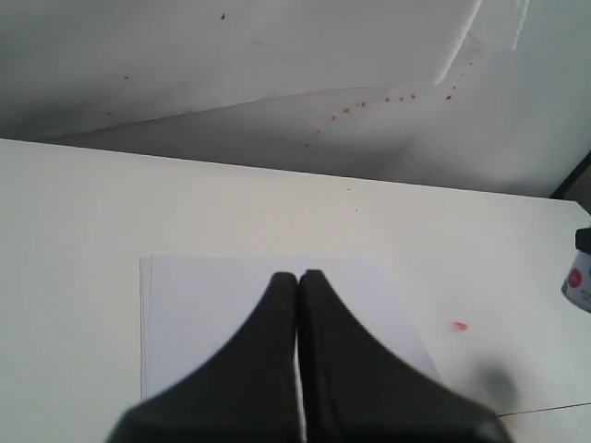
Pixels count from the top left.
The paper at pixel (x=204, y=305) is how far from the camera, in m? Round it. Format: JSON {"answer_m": 0.47}
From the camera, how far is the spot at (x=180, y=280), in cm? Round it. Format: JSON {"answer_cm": 48}
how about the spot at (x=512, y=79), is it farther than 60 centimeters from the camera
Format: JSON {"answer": true}
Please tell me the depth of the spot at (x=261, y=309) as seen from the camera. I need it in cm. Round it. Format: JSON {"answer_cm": 9}
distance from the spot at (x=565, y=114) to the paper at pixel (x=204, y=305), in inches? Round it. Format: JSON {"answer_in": 31}
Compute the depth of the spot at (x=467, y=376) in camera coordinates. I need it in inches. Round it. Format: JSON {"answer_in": 20}
